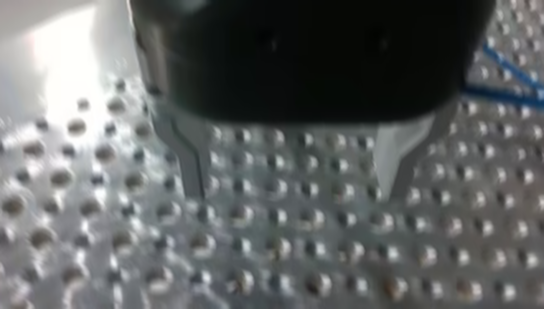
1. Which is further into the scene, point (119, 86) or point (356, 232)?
point (119, 86)
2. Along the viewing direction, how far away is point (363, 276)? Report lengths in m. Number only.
0.187
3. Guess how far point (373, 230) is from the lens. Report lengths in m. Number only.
0.201
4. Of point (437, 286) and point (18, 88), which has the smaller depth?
point (437, 286)
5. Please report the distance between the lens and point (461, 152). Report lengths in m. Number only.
0.237
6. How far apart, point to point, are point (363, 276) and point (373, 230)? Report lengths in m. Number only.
0.021
